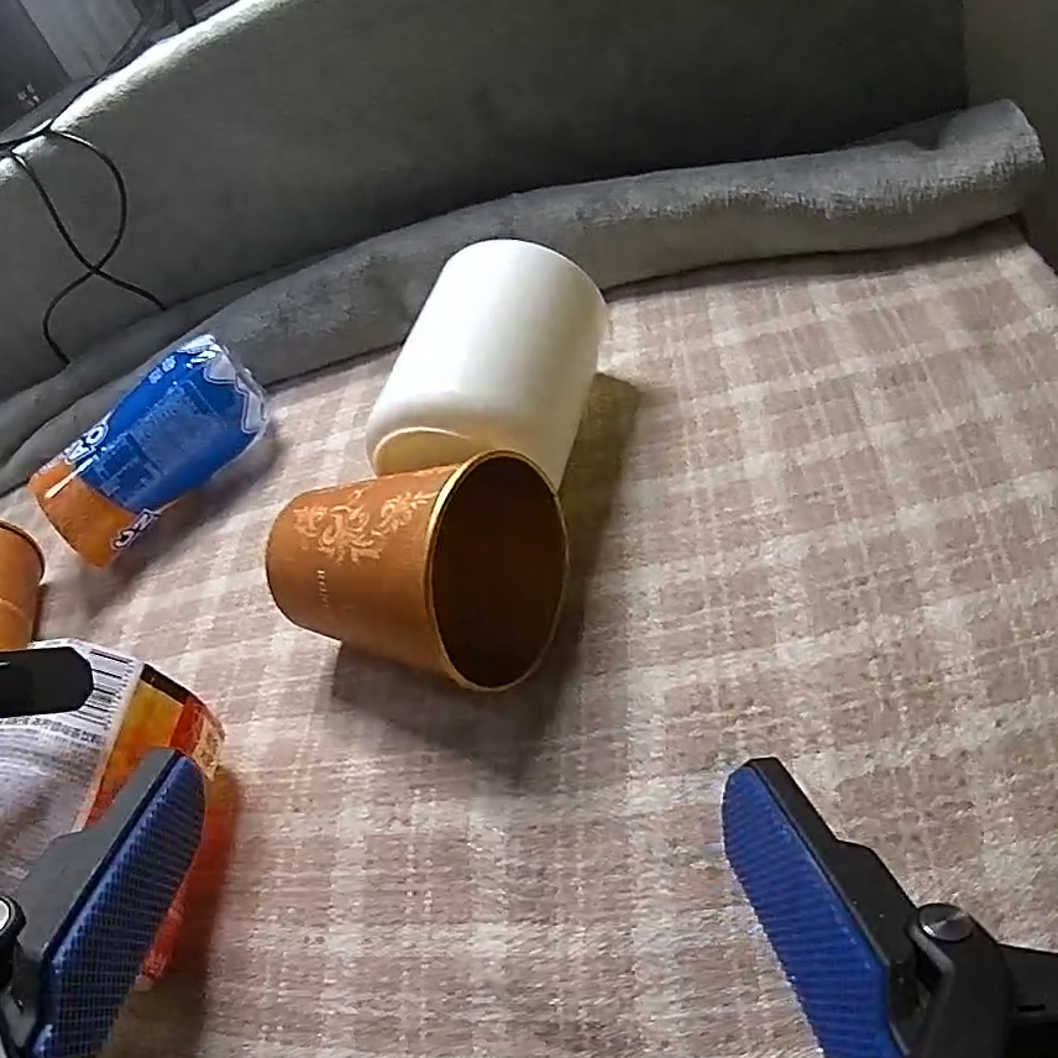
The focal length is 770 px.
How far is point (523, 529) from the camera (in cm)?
25.2
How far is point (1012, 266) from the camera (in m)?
0.255
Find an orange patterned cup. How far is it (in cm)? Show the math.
Position in the image: (462, 545)
Opposite edges: (288, 616), (566, 555)
Apparent size = sqrt((566 - 288)^2 + (616 - 555)^2) = 285 px
True size: about 9.5 cm
Distance = focal length * true size / apparent size = 770 * 9.5 / 285 = 25.7 cm
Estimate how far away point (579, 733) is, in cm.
22.3
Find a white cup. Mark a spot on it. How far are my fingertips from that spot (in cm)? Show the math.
Where the fingertips would meet: pixel (463, 773), depth: about 12.9 cm
White cup: pixel (497, 367), depth: about 24.6 cm
Ahead = object depth - fingertip depth = 24.6 - 12.9 = 11.7 cm
Right of the fingertips: about 1.2 cm
Down from the fingertips: about -10.1 cm
Total distance = sqrt(ahead^2 + right^2 + down^2) = sqrt(11.7^2 + 1.2^2 + (-10.1)^2) = 15.5 cm
